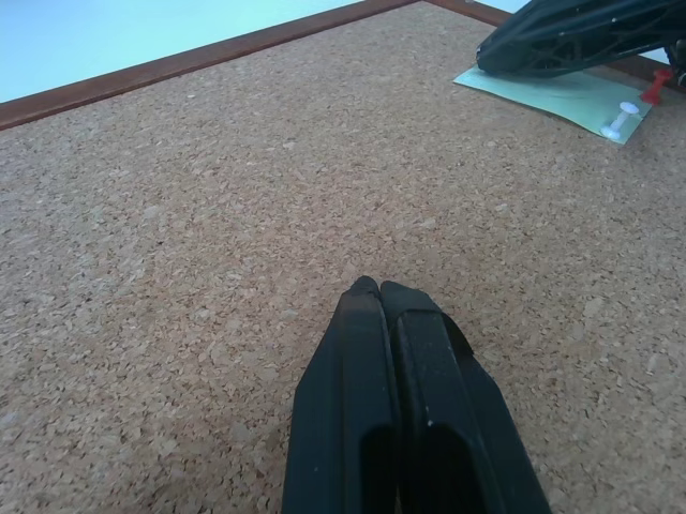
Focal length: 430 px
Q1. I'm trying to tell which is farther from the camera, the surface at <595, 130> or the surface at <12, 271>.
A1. The surface at <595, 130>.

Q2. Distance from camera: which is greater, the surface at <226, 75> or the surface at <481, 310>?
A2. The surface at <226, 75>.

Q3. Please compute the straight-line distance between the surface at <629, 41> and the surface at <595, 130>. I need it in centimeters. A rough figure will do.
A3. 4 centimeters.

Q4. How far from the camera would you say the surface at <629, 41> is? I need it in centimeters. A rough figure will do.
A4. 16 centimeters.

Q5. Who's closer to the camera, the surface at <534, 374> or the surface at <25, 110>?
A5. The surface at <534, 374>.

